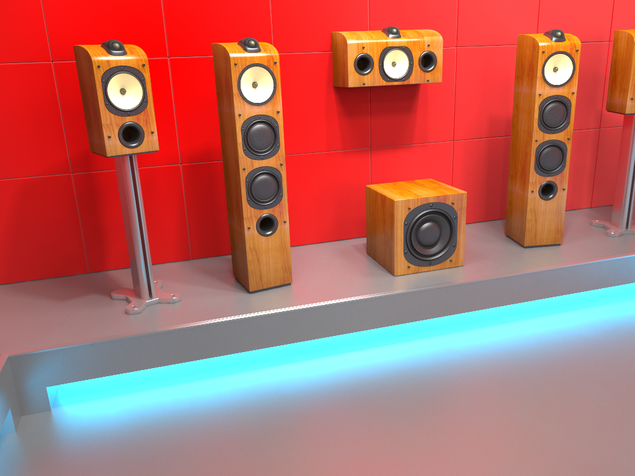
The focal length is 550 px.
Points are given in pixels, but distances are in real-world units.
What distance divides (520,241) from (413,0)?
1.35 meters

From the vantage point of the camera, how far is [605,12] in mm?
3144

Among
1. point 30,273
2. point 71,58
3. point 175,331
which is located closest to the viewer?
point 175,331

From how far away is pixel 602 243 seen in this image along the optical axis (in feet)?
9.30

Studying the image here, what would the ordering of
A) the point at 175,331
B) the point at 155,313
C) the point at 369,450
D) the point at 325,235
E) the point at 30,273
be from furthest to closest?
the point at 325,235 > the point at 30,273 > the point at 155,313 > the point at 175,331 > the point at 369,450

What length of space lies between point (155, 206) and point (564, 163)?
2.03 meters

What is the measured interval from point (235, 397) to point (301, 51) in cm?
167

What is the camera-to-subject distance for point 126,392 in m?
2.15

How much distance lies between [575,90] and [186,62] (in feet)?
6.03

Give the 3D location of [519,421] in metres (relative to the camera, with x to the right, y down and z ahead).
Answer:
(0.69, 0.63, 1.88)

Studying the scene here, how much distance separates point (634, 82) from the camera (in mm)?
2708

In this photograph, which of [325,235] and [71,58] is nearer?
[71,58]

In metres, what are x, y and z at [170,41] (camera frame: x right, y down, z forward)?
(-0.68, -0.91, 2.54)

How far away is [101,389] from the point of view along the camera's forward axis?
2.17 metres

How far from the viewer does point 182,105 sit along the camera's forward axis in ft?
8.63

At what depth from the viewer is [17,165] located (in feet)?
8.21

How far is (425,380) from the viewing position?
2138 millimetres

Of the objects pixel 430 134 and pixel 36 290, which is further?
pixel 430 134

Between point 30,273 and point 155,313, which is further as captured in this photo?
point 30,273

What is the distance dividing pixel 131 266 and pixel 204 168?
25.7 inches

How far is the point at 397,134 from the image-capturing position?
9.81 ft

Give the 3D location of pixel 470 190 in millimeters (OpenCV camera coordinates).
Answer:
(898, -278, 3218)

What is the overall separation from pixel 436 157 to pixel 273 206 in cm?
119
